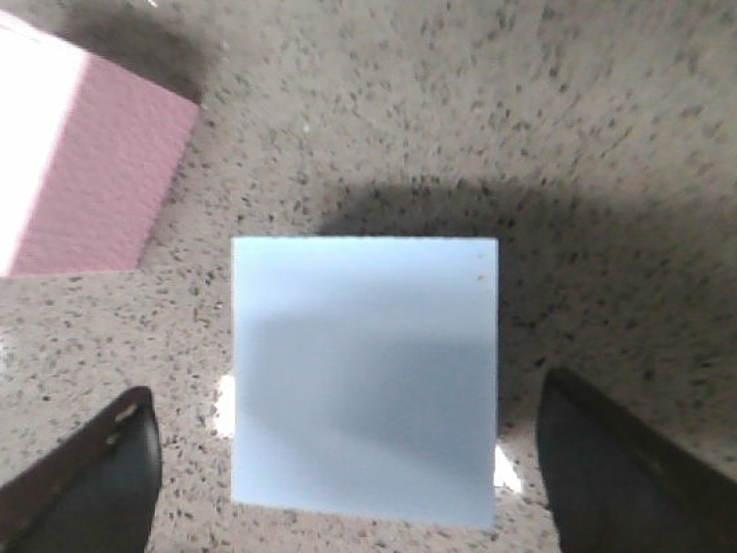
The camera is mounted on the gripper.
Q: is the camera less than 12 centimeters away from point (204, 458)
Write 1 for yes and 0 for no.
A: 0
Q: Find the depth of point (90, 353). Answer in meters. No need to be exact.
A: approximately 0.22 meters
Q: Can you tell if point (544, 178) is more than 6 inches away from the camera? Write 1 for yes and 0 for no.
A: 1
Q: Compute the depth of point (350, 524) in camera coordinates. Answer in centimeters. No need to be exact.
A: approximately 21 centimeters
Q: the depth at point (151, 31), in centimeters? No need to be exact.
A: approximately 21 centimeters
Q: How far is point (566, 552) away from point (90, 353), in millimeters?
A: approximately 173 millimeters
